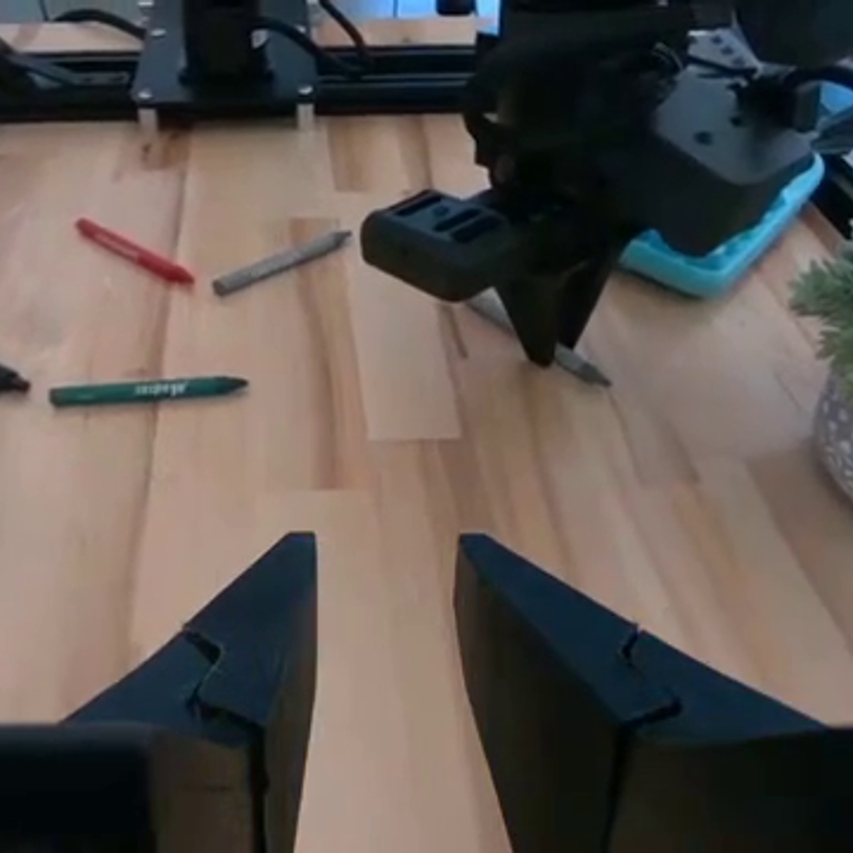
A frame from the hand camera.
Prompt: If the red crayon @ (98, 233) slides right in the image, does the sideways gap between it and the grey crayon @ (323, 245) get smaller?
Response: yes

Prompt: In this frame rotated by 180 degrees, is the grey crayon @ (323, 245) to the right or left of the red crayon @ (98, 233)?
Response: left

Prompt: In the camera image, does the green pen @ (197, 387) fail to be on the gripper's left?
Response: no

